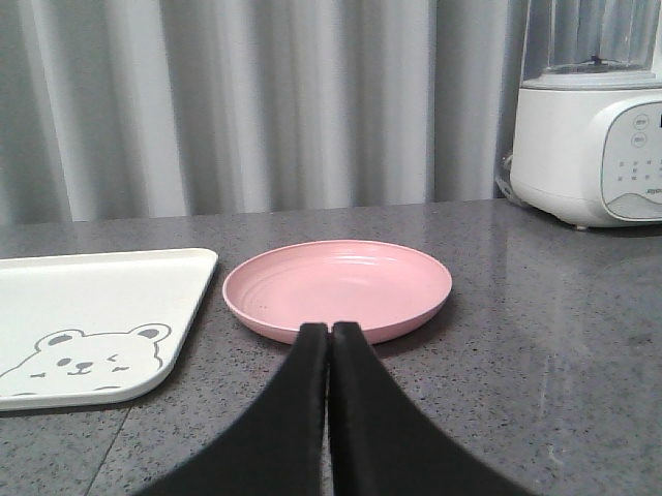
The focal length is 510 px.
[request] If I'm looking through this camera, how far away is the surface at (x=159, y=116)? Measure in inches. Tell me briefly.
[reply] Approximately 29 inches.
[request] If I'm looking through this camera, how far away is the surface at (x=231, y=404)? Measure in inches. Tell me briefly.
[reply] Approximately 13 inches.
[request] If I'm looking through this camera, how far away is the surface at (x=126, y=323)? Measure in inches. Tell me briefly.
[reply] Approximately 17 inches.
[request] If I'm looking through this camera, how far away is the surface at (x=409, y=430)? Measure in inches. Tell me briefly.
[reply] Approximately 3 inches.
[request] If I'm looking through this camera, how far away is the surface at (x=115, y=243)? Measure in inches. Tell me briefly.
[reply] Approximately 26 inches.
